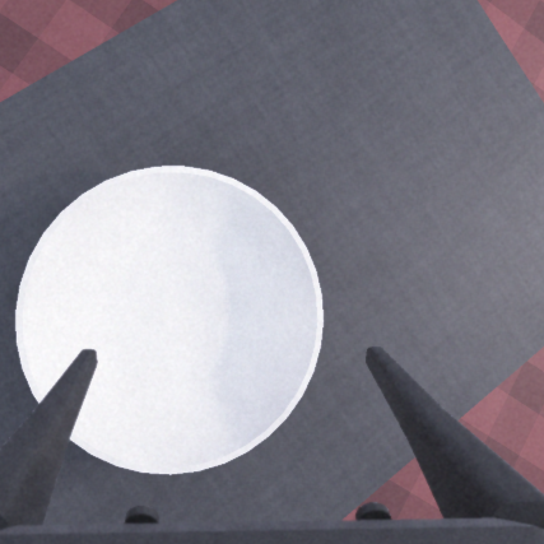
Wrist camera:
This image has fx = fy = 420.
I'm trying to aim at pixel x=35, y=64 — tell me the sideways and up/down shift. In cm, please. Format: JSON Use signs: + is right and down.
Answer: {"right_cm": -10.3, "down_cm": -8.7}
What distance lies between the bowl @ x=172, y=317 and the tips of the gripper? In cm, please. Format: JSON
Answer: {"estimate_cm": 11.4}
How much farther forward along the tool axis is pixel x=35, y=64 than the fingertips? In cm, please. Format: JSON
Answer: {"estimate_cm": 15.7}
